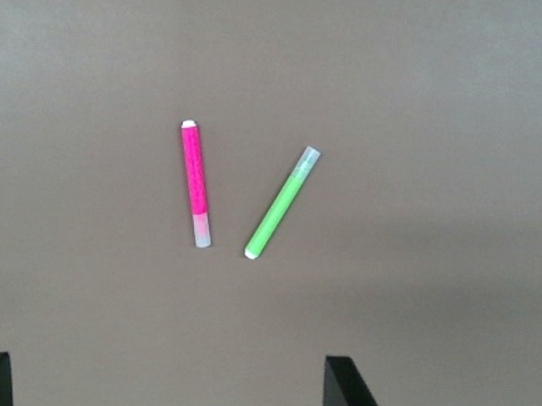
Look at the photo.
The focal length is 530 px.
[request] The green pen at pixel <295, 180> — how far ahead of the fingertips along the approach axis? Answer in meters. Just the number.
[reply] 0.389
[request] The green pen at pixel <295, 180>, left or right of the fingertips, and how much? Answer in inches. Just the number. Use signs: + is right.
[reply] 4.1
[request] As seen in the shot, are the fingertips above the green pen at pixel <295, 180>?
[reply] no
